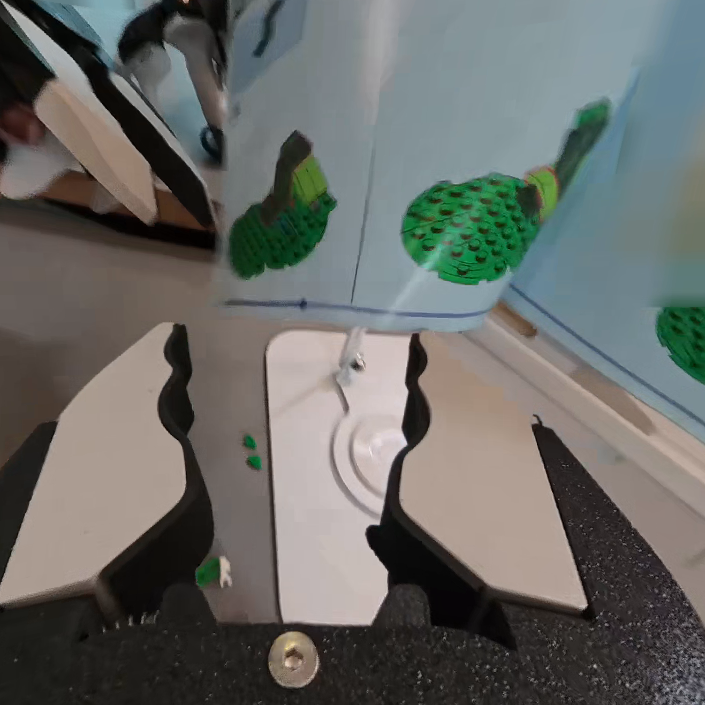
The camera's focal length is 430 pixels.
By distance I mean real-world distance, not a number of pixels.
Tell me how far it is between the spot at pixel (182, 444) and the spot at pixel (575, 389). A rough figure will do.
=> A string stretched from the spot at pixel (182, 444) to the spot at pixel (575, 389) would measure 0.13 meters.
What is the true 3D distance from the spot at pixel (487, 45) to the spot at pixel (385, 634)? A rough figure will do.
=> As the crow flies, the spot at pixel (487, 45) to the spot at pixel (385, 634) is 0.10 meters.
Determine whether the spot at pixel (182, 444) is located at a distance greater than 0.04 meters from the camera. (Y/N)
=> Y
How much farther away does the spot at pixel (311, 228) sit than the spot at pixel (410, 527)? A rough figure will do.
=> Seen from the camera, the spot at pixel (311, 228) lies further off than the spot at pixel (410, 527) by about 0.02 meters.
Tell me the distance between the spot at pixel (410, 527) and the spot at pixel (311, 228). A rough figure will do.
=> Between the spot at pixel (410, 527) and the spot at pixel (311, 228), the distance is 0.06 meters.
So how much further back is the spot at pixel (575, 389) than the spot at pixel (385, 634), then? A rough figure will do.
=> The distance from the camera to the spot at pixel (575, 389) exceeds that to the spot at pixel (385, 634) by 0.11 meters.
What's the depth of the spot at pixel (303, 592) in this frame? A rough figure will do.
=> The image puts the spot at pixel (303, 592) at a depth of 0.24 meters.
Where along the depth axis is the spot at pixel (487, 45), counting from the camera? A rough figure will do.
=> The distance between the lens and the spot at pixel (487, 45) is 0.08 meters.
